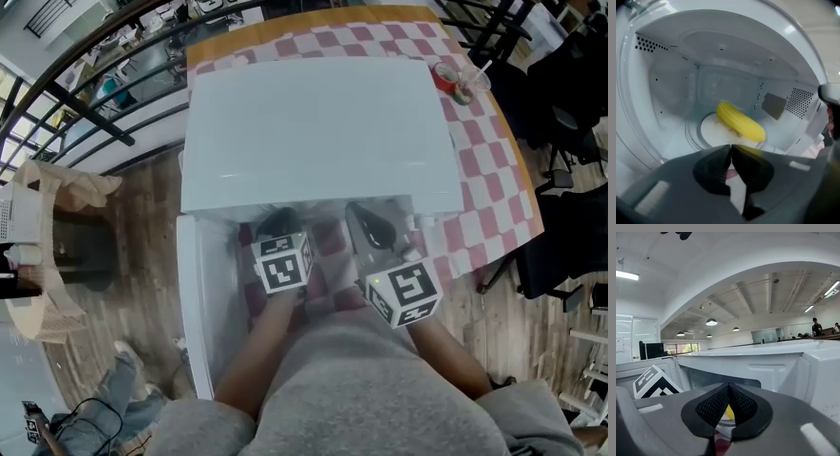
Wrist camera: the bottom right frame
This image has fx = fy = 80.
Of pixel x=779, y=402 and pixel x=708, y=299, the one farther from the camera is pixel x=708, y=299.
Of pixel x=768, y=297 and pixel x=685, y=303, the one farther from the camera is pixel x=768, y=297.
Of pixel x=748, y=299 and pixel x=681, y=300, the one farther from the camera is pixel x=748, y=299.
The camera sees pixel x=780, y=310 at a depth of 4.3 m.
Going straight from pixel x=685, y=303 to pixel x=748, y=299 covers 3.2 m.
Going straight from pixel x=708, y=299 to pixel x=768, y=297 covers 3.0 m.
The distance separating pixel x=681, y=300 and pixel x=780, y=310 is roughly 5.6 m.
